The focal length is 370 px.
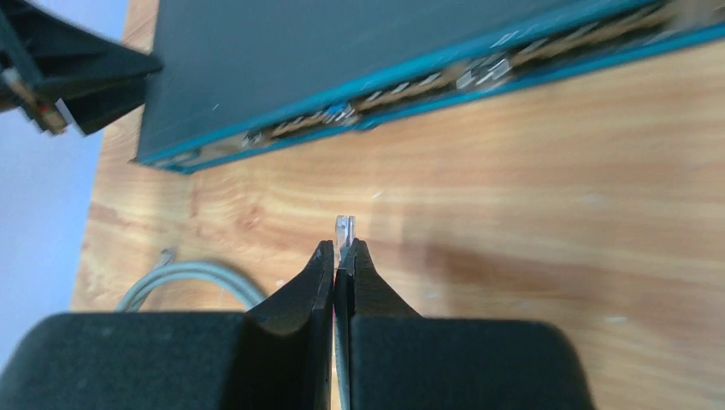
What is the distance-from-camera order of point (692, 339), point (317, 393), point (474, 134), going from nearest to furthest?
point (317, 393) < point (692, 339) < point (474, 134)

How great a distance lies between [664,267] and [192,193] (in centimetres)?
32.0

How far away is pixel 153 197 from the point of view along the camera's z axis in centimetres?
37.9

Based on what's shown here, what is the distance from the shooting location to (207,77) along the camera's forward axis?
0.783ft

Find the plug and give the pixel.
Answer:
[344,227]

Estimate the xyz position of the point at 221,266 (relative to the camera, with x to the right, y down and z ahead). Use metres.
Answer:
(-0.100, 0.047, 0.268)

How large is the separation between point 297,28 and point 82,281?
0.506 metres

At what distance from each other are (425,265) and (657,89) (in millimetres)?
105

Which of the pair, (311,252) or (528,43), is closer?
(528,43)

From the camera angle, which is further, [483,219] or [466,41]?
[483,219]

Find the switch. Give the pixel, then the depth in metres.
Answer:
(325, 60), 0.162 metres

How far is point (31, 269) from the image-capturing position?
507 millimetres

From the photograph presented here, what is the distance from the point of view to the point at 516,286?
5.44 inches

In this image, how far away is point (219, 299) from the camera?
0.882 ft

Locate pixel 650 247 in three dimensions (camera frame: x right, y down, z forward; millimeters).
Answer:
(92, 14, 114)

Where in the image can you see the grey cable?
(192, 276)

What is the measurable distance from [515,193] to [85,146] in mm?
619

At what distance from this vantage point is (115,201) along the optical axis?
0.456 metres

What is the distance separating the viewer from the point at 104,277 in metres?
0.440

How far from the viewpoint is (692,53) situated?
11.5 cm
